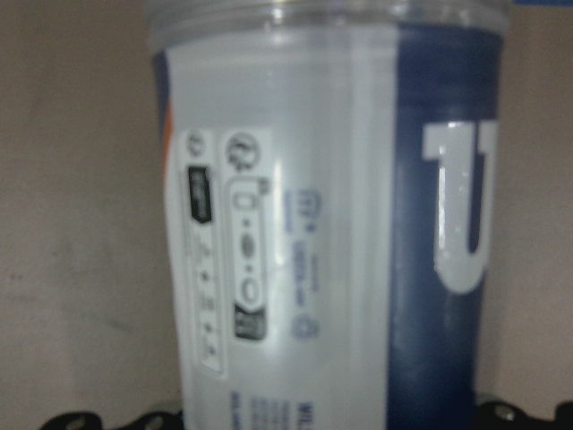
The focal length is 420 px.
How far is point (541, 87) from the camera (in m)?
0.159
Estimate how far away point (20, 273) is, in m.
0.172
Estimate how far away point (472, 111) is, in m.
0.097
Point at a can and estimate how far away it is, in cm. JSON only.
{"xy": [329, 125], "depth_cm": 8.6}
